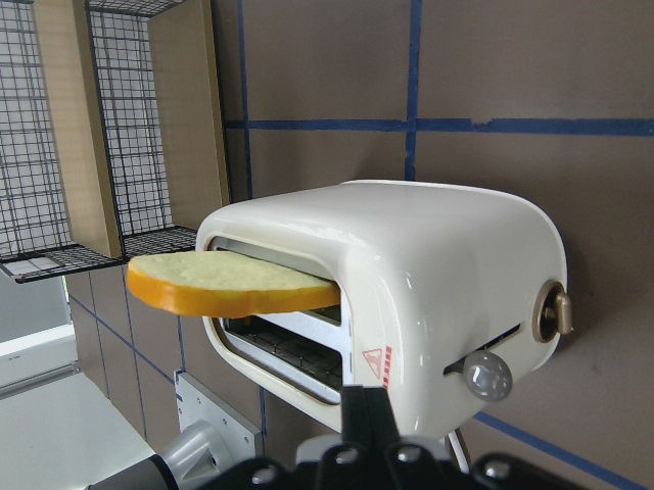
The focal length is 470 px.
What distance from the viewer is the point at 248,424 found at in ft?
2.294

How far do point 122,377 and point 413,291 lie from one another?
1.124m

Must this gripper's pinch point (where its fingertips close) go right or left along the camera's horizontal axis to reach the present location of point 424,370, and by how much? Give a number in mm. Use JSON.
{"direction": "right", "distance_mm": 32}

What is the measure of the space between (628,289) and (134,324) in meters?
0.946

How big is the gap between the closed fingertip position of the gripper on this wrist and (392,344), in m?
0.071

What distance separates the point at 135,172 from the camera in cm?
70.0

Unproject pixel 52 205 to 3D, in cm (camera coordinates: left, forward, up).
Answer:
(37.7, 63.2, 4.9)

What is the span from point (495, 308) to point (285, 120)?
335mm

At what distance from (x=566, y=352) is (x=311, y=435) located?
0.362 m

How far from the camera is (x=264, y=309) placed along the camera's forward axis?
0.786 ft

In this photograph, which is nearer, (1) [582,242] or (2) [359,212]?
(2) [359,212]

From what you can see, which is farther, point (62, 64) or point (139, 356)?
point (139, 356)

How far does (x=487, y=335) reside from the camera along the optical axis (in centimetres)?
24.6

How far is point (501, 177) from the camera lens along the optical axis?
34.5 centimetres

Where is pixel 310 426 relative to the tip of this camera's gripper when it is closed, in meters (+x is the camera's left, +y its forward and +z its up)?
(0.039, 0.432, -0.171)

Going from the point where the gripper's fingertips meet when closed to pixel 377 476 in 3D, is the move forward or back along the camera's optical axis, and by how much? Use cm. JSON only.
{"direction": "back", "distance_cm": 5.3}

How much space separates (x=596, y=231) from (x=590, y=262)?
0.86 inches

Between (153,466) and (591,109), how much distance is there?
2.411 ft

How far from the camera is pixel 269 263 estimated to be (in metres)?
0.290

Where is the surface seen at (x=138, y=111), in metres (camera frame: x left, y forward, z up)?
(0.284, 0.690, 0.191)

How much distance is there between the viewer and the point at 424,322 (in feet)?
0.720

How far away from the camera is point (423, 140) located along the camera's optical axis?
38.7 centimetres

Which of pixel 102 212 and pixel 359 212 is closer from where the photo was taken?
pixel 359 212

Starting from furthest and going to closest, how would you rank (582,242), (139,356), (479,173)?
(139,356)
(479,173)
(582,242)

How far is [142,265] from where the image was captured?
0.260 m

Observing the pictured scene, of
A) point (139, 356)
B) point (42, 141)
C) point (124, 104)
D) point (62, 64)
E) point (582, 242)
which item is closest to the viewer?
point (582, 242)

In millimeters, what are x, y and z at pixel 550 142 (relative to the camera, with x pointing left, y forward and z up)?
(-145, 315, 66)
